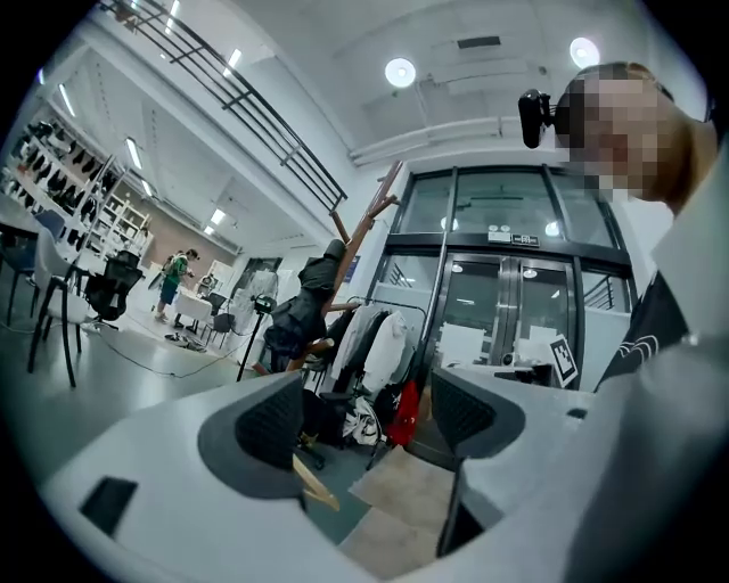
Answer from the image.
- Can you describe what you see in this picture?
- A wide fisheye view shows a bright indoor space with glass doors, coats on a wooden stand and a rack, a person close by on the right with a blurred face, and another person in the background.
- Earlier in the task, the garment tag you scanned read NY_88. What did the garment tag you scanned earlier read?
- The garment tag read NY_88.
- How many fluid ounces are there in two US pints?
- There are 32 US fluid ounces in two US pints.
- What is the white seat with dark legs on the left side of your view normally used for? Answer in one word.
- Sitting
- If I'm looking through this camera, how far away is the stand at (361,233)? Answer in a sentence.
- It's 0.44 m away.
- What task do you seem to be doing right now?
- No clear task; gripper looks empty
